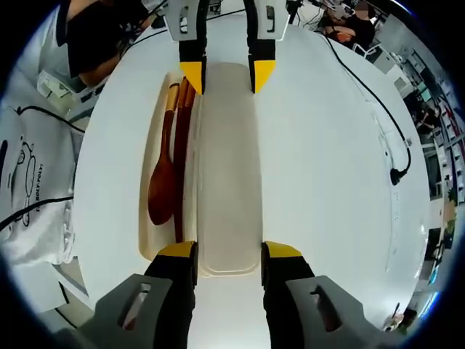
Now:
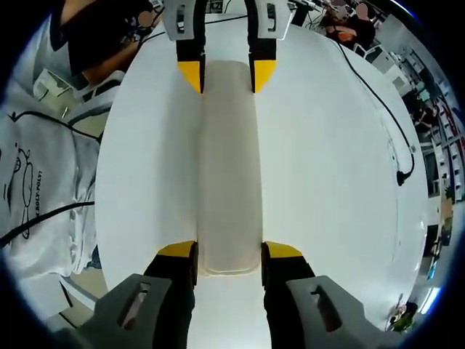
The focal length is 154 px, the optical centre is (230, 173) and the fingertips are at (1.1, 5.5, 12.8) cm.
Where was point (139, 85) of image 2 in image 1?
[126, 85]
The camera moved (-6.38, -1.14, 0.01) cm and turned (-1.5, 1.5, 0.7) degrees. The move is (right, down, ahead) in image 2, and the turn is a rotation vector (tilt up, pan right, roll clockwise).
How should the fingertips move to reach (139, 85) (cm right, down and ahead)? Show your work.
Same point in image 1: (126, 85)
Lens distortion: too large to triangulate
Depth by eye ≈ 18.6 cm
Right of the camera ≈ -14.8 cm
Down from the camera ≈ -14.4 cm
From the fingertips = (right, down, depth) - fingertips = (-14.8, -14.4, 18.6) - (1.1, 5.5, 12.8) = (-15.9, -19.9, 5.8) cm
Is that point where the fingertips would close? no
